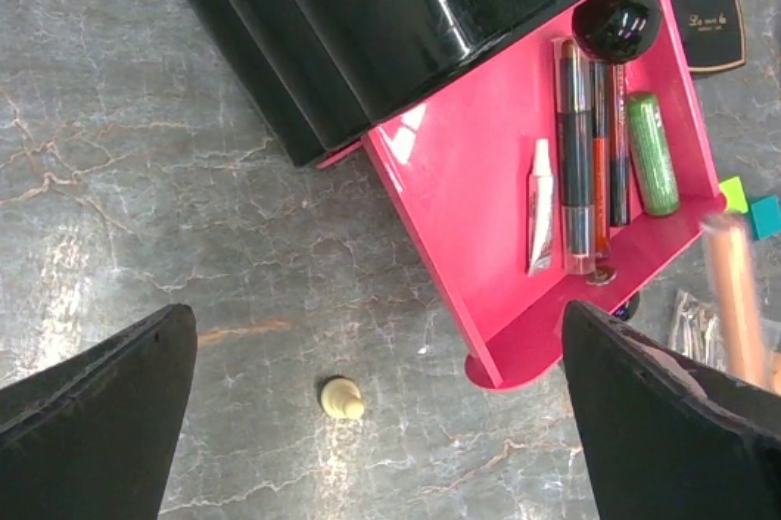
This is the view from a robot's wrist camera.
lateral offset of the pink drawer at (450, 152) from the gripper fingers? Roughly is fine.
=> Right 34 millimeters.
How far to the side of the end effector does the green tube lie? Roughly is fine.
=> Right 145 millimeters.
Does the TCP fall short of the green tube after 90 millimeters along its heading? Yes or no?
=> Yes.
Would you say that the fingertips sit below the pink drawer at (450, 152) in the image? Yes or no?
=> Yes.
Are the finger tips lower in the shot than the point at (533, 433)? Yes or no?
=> No.
